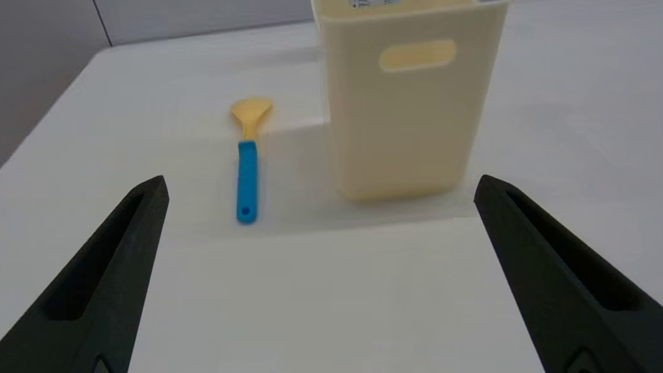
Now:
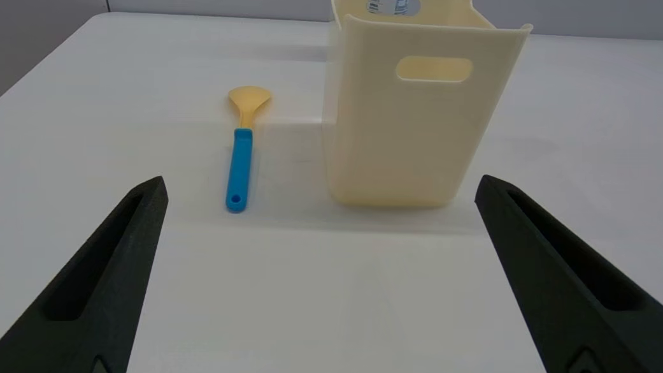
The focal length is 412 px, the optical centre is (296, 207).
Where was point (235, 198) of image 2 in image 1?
[245, 210]
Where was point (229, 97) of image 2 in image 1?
[231, 112]
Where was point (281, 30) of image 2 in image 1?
[275, 36]
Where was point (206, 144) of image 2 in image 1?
[212, 160]
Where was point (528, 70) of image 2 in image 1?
[531, 35]
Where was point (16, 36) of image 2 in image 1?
[29, 83]
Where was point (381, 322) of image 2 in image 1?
[399, 315]
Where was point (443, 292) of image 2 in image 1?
[460, 277]
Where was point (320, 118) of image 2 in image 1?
[321, 117]
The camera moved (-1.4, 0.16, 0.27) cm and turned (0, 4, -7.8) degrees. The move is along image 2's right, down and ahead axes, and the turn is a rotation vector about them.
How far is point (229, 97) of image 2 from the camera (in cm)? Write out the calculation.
Same point in image 1: (231, 112)
Lens distortion: small
Without the rotation = (231, 112) rotated by (0, -4, 7.8) degrees = (215, 101)
Parallax in x = 215 − 229 = -14 px
Pixels from centre = 215 − 296 = -81 px
Depth = (focal length × move right − pixels from centre × move ahead) / parallax = (412 × (-1.4) − (-81) × 0.27) / (-14) = (-576.8 − (-21.87)) / (-14) = -554.93 / (-14) = 39.6 cm
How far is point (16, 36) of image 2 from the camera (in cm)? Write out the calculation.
Same point in image 1: (29, 83)
Lens distortion: small
Without the rotation = (29, 83) rotated by (0, -4, 7.8) degrees = (7, 38)
Parallax in x = 7 − 16 = -9 px, too small to triangulate
Depth ≈ 57.5 cm
